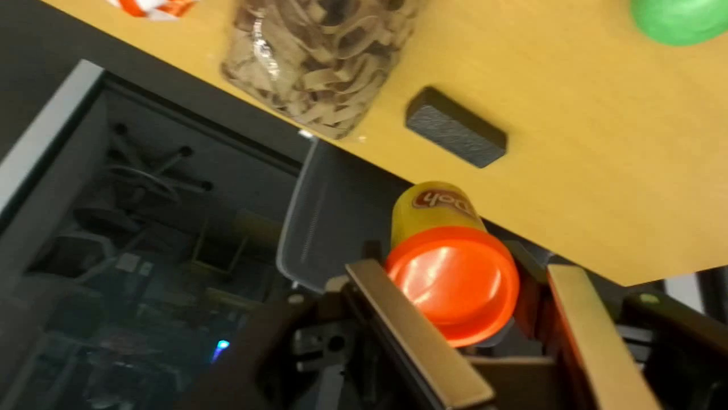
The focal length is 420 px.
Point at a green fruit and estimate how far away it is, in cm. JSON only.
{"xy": [681, 21], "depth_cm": 30.6}
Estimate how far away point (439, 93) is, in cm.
48.8
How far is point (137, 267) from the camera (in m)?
3.346
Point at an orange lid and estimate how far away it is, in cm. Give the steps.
Location: (451, 266)
Edges: (420, 232), (504, 325)
Size in pixels = sqrt((504 - 420)^2 + (325 - 232)^2) = 125 px
Real size: about 4.6 cm
Depth = focal length * real size / size in pixels = 420 * 4.6 / 125 = 15.5 cm
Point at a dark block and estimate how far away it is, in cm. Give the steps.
Location: (441, 120)
Edges: (411, 102), (500, 156)
Size in pixels = sqrt((500 - 411)^2 + (156 - 102)^2) = 104 px
Real size: about 13.0 cm
Depth = focal length * real size / size in pixels = 420 * 13.0 / 104 = 52.5 cm
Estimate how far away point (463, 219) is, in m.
0.158
